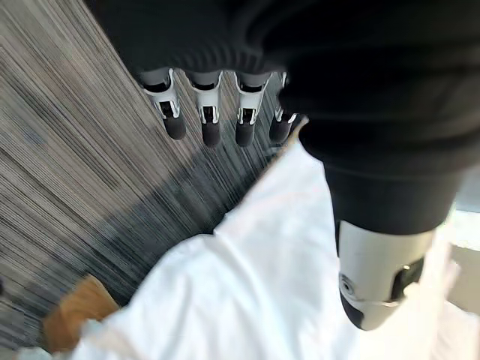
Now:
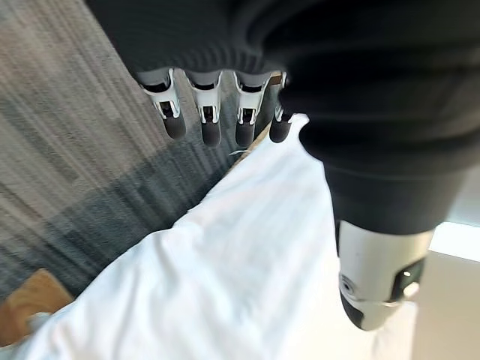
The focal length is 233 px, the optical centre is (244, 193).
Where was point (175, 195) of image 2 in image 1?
[209, 198]
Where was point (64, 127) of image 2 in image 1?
[105, 136]
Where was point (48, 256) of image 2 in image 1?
[94, 263]
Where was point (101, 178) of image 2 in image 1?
[140, 184]
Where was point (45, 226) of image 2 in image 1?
[91, 233]
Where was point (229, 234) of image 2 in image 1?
[273, 239]
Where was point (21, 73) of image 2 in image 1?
[64, 85]
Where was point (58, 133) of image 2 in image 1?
[100, 142]
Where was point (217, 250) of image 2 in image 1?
[261, 256]
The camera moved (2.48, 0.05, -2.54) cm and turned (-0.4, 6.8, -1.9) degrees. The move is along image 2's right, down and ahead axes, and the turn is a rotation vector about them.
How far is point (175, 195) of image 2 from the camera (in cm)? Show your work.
Same point in image 1: (209, 198)
Lens distortion: small
Without the rotation = (209, 198) rotated by (0.4, -6.8, 1.9) degrees = (180, 195)
Shift in x = 180 - 175 = 5 px, too small to triangulate
Estimated depth ≈ 77.0 cm
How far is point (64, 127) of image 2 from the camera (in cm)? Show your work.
Same point in image 1: (105, 136)
Lens distortion: small
Without the rotation = (105, 136) rotated by (0.4, -6.8, 1.9) degrees = (66, 124)
Shift in y = 124 - 127 = -3 px, too small to triangulate
Estimated depth ≈ 51.7 cm
